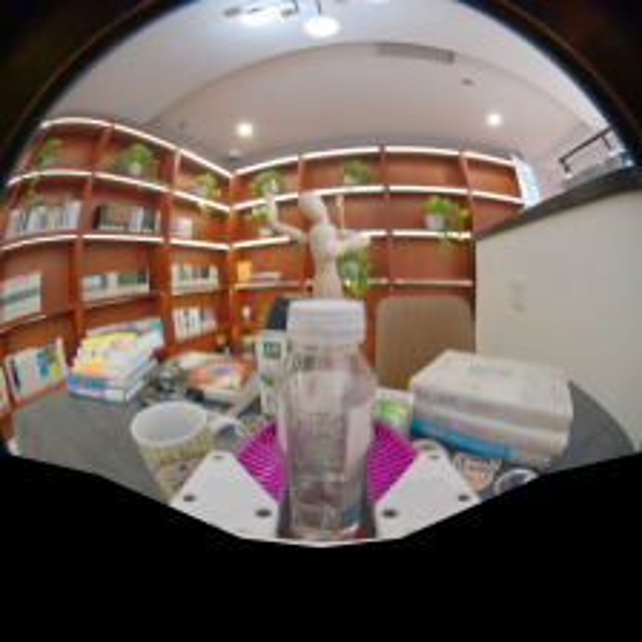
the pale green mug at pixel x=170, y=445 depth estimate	147 mm.
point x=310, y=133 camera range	1900 mm.
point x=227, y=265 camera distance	2654 mm.
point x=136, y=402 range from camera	364 mm.
